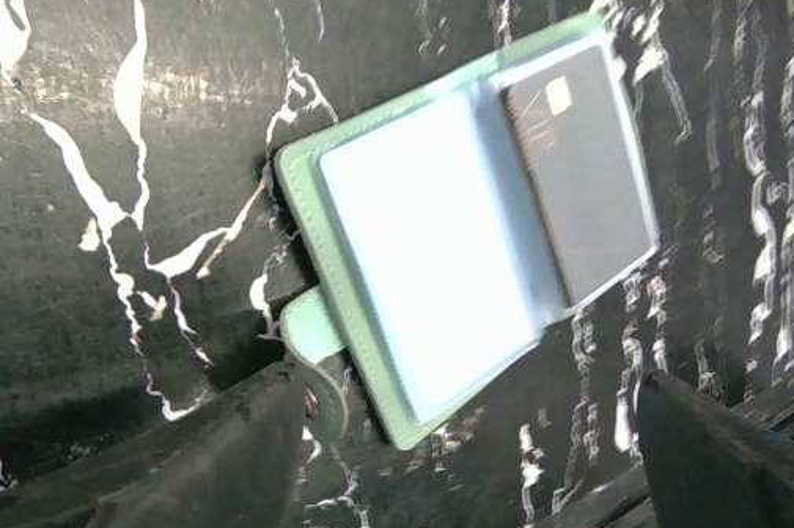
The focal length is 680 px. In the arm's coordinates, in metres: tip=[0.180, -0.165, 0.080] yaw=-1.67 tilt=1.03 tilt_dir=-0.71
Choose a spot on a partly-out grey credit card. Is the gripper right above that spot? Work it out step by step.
Partly-out grey credit card: at (566, 106)
Going straight down, the gripper lands at: (305, 343)
Gap right in the image ≈ 0.097 m
Gap up in the image ≈ 0.078 m
Image right, in the arm's axes = (cos(yaw), sin(yaw)) = (cos(-1.67), sin(-1.67)) = (-0.099, -0.995)
Image up, in the arm's axes = (-sin(yaw), cos(yaw)) = (0.995, -0.099)
Move = gap right × image right + gap up × image up = 0.097 × (-0.099, -0.995) + 0.078 × (0.995, -0.099) = (0.068, -0.104) m
New position = tip + move = (0.180, -0.165) + (0.068, -0.104) = (0.248, -0.269) m
Length of the move = √(0.068² + (-0.104)²) = 0.124 m
Lined up (within 0.02 m)? 0.124 ≥ 0.02, so no
